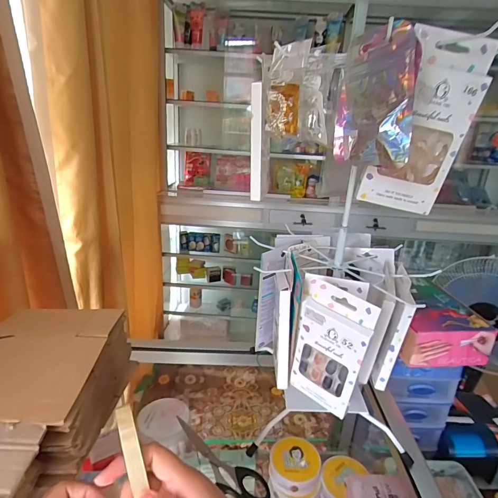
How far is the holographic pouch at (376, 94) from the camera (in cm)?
26.3
